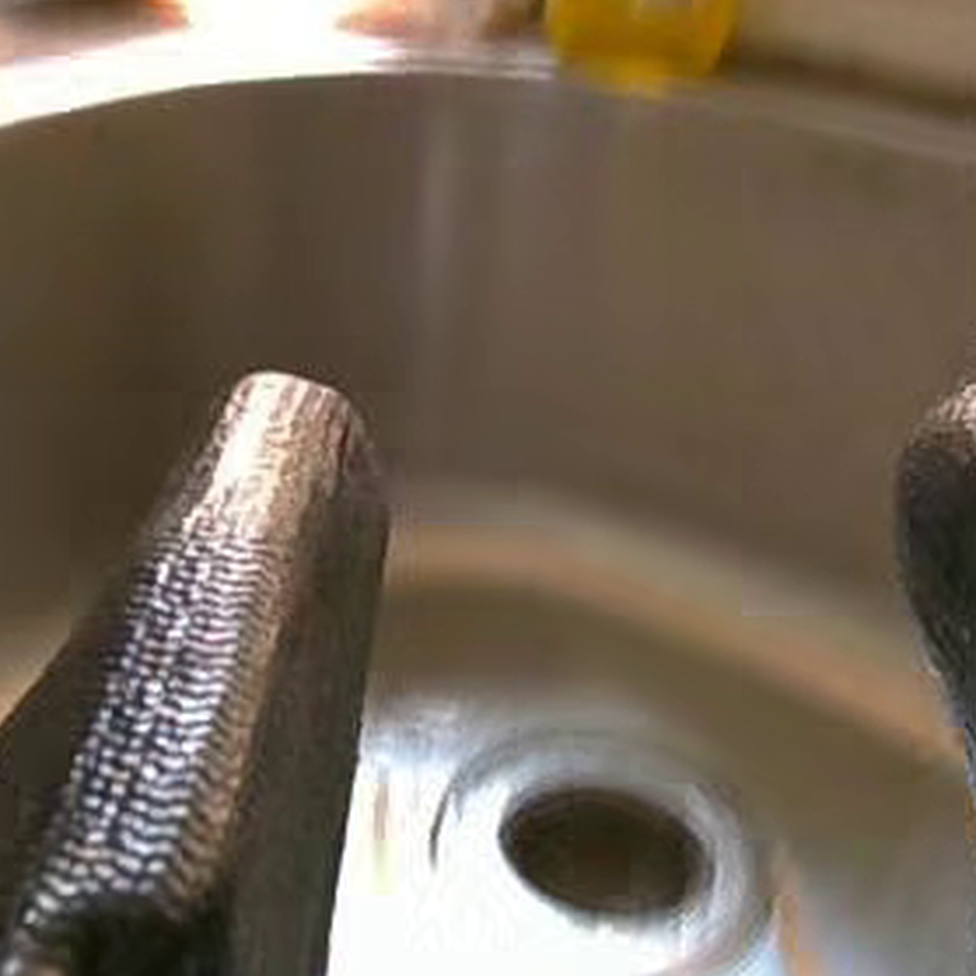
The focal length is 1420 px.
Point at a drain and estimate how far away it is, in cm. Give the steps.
Position in the image: (610, 844)
Opposite edges: (503, 841), (710, 870)
Size in the image = √((710 - 503)² + (870 - 841)²) = 209 px
True size ≈ 6.5 cm
Depth = focal length · true size / size in the image = 1420 · 6.5 / 209 = 44.2 cm
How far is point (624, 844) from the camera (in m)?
0.448
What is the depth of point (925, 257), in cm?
46.3
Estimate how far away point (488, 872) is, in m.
0.431
